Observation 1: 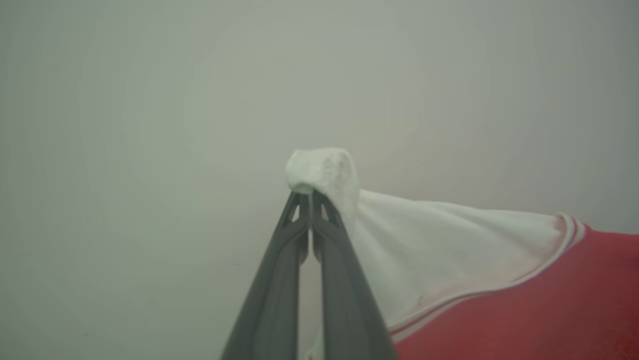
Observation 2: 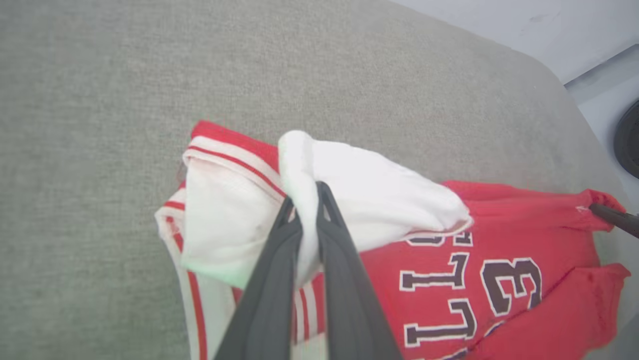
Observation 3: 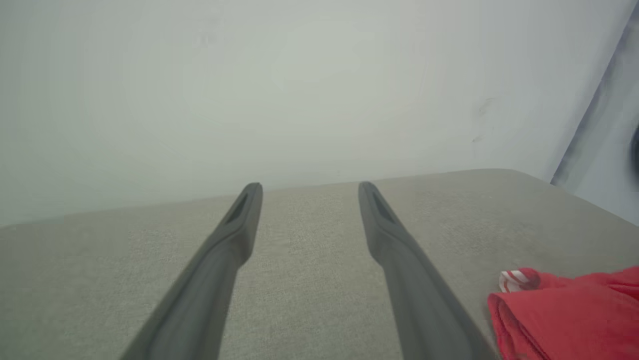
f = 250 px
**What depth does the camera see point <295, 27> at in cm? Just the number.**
48.0

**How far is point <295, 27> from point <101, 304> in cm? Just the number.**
50.9

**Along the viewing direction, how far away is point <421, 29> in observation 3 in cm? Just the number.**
55.0

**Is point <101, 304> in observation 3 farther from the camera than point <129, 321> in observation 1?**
No.

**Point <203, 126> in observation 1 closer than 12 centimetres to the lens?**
No.

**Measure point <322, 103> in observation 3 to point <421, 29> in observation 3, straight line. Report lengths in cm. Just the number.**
27.9

